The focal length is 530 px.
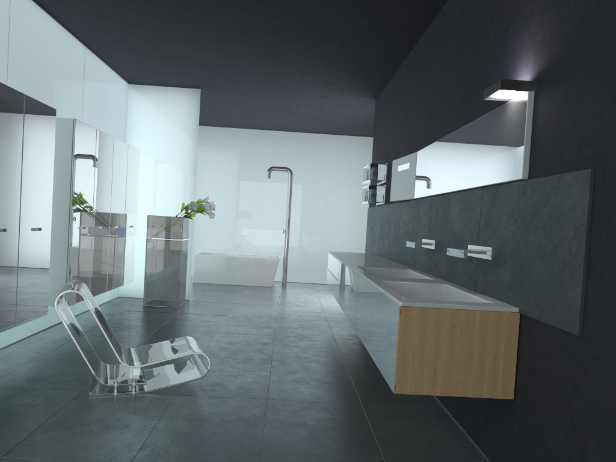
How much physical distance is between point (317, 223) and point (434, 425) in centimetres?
949

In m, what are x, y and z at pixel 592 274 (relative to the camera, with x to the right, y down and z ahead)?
(1.34, 0.15, 2.51)

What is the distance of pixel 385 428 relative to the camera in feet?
13.3

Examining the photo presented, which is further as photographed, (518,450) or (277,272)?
(277,272)

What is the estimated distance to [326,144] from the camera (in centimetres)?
1337

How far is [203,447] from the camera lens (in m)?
3.52

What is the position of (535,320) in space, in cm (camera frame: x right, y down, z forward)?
(130, 44, 304)

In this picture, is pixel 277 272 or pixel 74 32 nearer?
pixel 74 32

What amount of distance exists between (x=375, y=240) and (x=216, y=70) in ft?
11.9

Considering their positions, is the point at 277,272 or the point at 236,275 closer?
the point at 236,275

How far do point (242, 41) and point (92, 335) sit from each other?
13.5 feet

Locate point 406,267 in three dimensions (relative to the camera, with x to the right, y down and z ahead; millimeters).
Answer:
(1128, 282, 6078)

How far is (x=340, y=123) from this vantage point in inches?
470

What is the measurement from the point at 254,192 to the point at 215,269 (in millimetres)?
2338

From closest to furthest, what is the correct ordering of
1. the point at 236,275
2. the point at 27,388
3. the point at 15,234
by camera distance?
1. the point at 27,388
2. the point at 15,234
3. the point at 236,275

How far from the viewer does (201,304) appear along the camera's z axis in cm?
924

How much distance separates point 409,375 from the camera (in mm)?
3205

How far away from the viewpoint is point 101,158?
7.16 metres

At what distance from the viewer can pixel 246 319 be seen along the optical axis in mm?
8152

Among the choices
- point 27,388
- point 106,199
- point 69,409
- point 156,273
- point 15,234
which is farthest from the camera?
point 156,273

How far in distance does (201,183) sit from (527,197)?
10.9 m

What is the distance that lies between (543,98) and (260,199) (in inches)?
416

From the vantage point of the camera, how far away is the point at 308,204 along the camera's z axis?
13.4m
